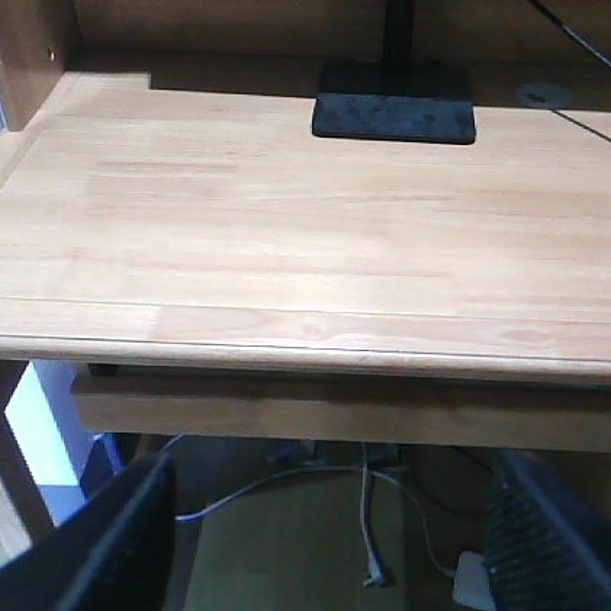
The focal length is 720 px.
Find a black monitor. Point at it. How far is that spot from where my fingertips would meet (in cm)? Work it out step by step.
Where the fingertips would meet: at (339, 503), depth ~ 12.0 cm
Black monitor: at (389, 100), depth ~ 80.1 cm
Ahead = object depth - fingertip depth = 80.1 - 12.0 = 68.1 cm
Right of the fingertips ~ 5.6 cm
Down from the fingertips ~ -27.8 cm
Total distance = sqrt(ahead**2 + right**2 + down**2) = sqrt(68.1**2 + 5.6**2 + (-27.8)**2) = 73.8 cm
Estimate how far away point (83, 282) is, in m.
0.571
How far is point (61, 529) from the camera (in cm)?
8.8
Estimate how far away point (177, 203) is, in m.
0.654
